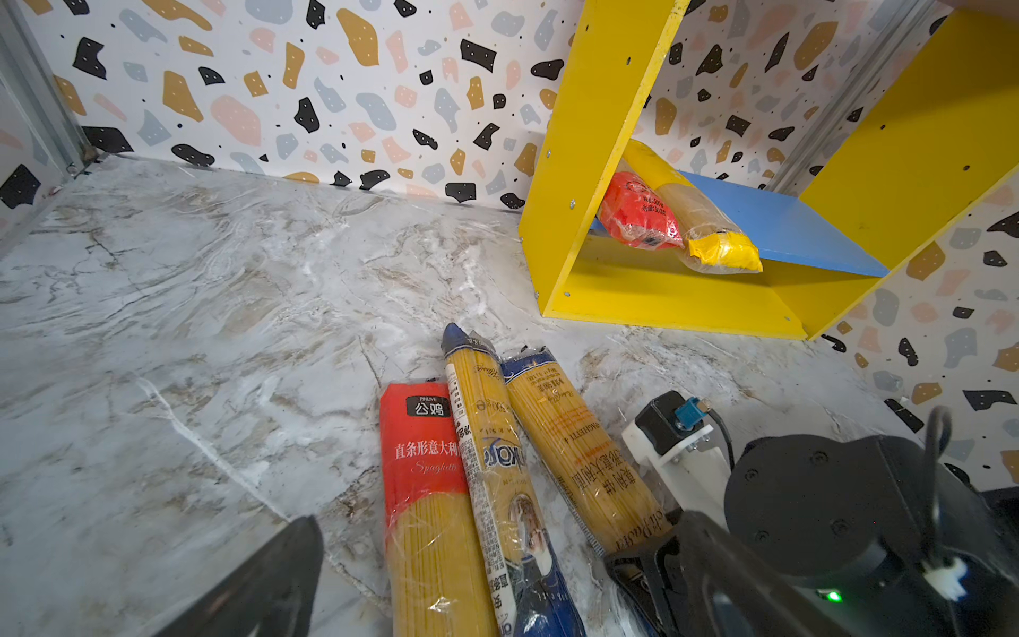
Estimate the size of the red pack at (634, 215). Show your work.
Physical size ~ 8.3 cm
Endpoints: (607, 188), (667, 248)
Size in pixels = sqrt((667 - 607)**2 + (248 - 188)**2) = 85 px
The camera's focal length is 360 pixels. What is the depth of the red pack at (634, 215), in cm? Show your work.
Distance = focal length * physical size / size in pixels = 360 * 8.3 / 85 = 35.2 cm
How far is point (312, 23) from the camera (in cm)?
45.3
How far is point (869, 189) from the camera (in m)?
0.55
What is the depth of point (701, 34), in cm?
55.3
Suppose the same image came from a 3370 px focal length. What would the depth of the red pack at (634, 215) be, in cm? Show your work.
Distance = focal length * physical size / size in pixels = 3370 * 8.3 / 85 = 329.1 cm
